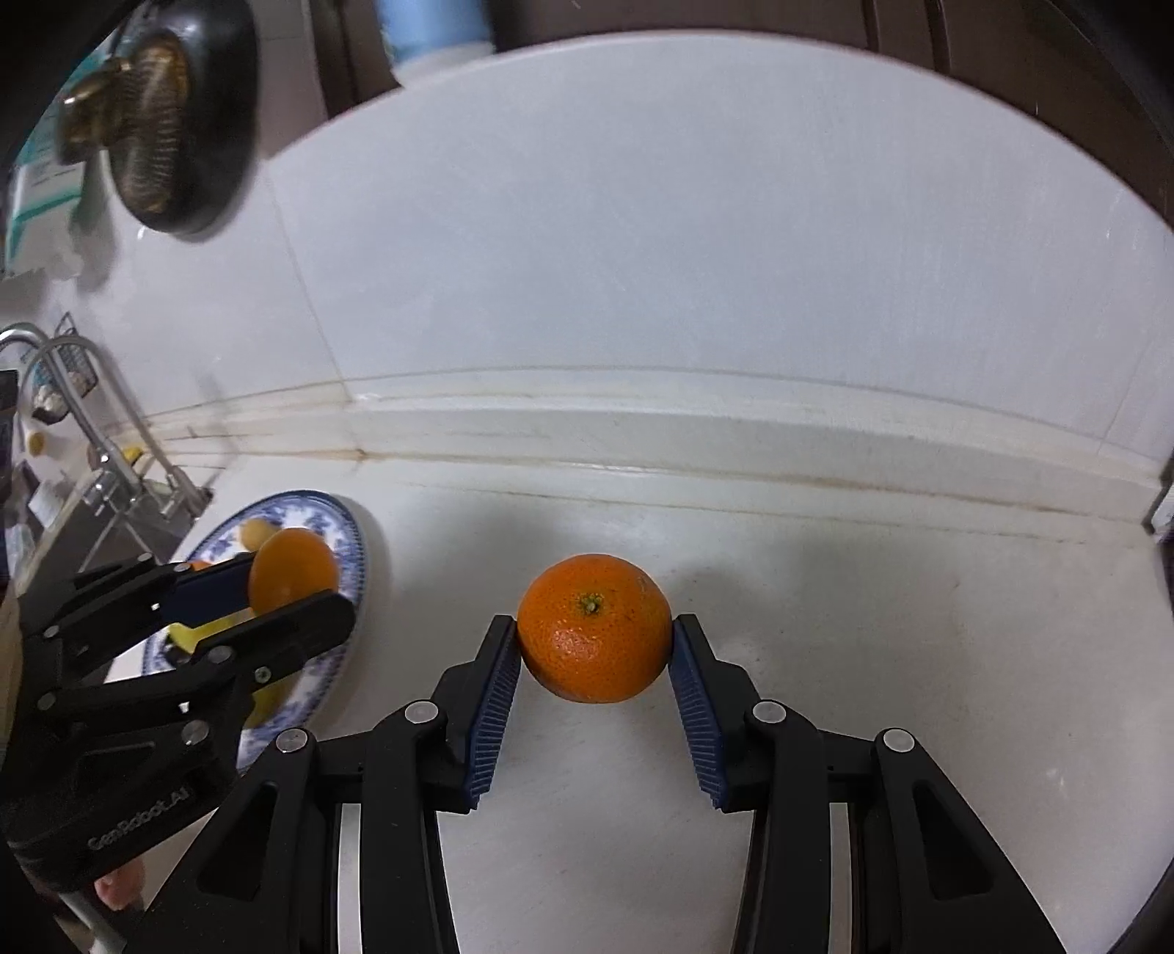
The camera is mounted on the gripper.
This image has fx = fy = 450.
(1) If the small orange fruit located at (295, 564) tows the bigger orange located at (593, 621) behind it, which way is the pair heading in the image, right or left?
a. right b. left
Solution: b
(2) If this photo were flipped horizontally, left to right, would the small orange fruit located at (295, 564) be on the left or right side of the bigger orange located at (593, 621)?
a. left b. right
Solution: b
